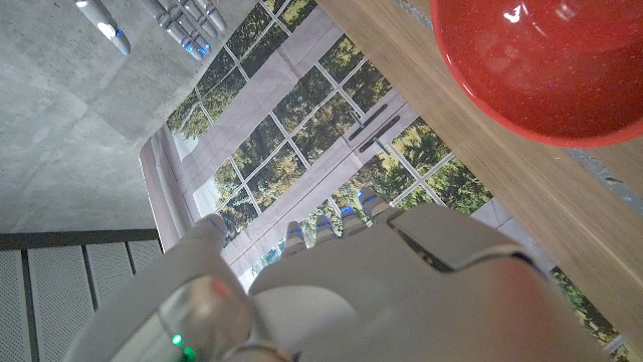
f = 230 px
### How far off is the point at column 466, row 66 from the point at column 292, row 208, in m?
About 0.491m.

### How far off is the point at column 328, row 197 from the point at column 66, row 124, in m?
About 0.951m.

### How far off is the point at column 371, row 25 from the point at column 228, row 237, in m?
About 0.637m.

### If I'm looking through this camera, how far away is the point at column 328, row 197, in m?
Approximately 0.597m.

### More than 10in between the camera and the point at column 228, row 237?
yes

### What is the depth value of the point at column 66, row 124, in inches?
I'd say 31.0in.

